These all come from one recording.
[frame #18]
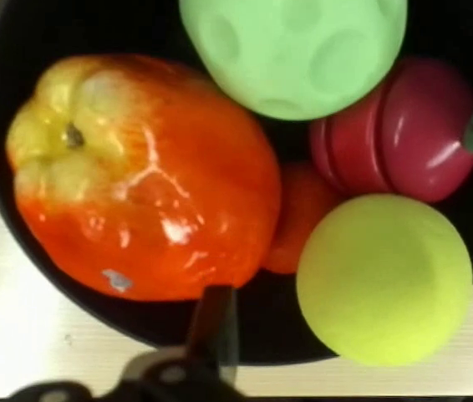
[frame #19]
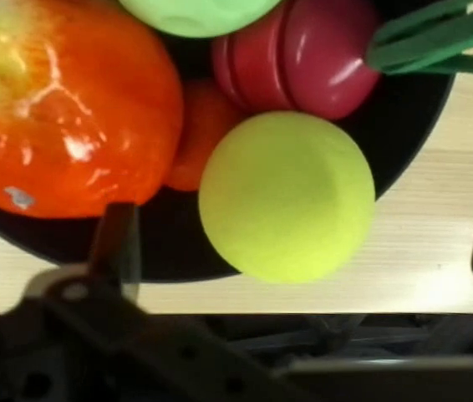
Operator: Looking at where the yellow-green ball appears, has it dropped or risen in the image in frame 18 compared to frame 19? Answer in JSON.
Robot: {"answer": "dropped"}
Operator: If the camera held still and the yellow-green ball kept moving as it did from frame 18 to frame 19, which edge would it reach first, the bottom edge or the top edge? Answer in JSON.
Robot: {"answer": "the top edge"}
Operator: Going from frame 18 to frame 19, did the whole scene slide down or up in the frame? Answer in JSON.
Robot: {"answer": "up"}
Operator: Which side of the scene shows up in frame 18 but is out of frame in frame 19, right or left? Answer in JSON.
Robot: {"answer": "left"}
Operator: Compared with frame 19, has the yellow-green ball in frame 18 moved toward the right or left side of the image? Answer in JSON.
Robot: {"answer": "right"}
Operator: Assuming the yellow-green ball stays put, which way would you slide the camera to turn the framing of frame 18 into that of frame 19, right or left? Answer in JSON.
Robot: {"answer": "right"}
